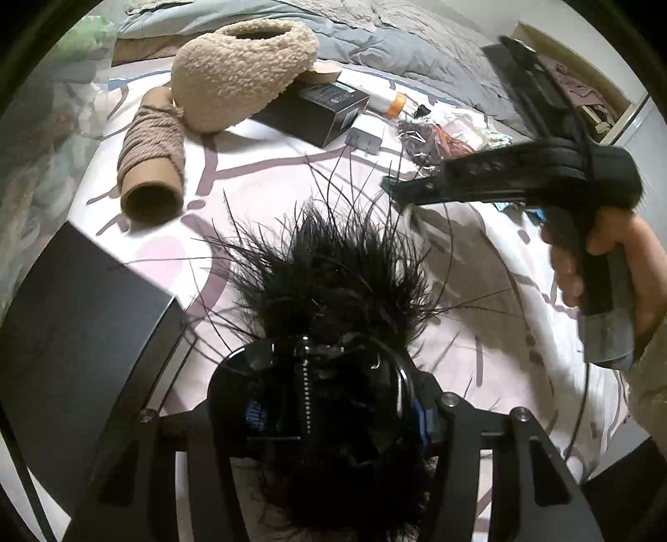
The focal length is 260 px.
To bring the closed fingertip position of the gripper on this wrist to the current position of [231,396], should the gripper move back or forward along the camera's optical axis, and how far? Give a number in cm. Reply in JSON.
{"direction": "back", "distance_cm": 5.1}

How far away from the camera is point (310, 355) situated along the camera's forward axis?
3.57 inches

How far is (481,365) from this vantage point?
15.5 cm

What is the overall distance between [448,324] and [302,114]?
0.217 meters

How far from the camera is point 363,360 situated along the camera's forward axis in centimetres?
9.0

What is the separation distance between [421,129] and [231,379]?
1.175 feet

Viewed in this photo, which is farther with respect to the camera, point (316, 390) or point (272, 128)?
point (272, 128)

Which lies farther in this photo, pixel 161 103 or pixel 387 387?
pixel 161 103

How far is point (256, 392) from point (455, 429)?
0.222 feet

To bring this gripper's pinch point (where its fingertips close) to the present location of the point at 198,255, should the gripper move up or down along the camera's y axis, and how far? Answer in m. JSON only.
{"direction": "up", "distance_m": 0.054}

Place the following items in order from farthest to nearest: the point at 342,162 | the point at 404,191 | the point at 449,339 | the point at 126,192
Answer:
the point at 342,162 > the point at 404,191 > the point at 449,339 > the point at 126,192

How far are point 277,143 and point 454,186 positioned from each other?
0.159 m

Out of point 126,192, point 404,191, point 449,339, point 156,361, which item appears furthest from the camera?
point 404,191

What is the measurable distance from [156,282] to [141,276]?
0.051 meters

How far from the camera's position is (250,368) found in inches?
3.37

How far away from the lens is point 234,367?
0.084 meters

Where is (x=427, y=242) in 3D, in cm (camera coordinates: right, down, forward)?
(7.9, -3.5, 19.6)

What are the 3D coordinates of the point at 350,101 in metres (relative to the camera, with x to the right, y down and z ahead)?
(0.020, -0.186, 0.209)

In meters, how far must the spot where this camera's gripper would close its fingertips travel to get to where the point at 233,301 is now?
0.060

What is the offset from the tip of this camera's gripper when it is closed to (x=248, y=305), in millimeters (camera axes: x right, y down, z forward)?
(-45, -24, 6)

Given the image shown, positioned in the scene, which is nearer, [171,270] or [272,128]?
[171,270]

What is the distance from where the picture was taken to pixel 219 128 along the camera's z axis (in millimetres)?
186

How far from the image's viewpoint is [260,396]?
0.276 feet

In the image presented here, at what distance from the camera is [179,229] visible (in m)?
0.146

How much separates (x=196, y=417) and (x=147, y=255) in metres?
0.115

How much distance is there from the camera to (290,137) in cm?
21.7

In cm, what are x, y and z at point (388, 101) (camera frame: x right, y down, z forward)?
(7.7, -24.8, 27.4)
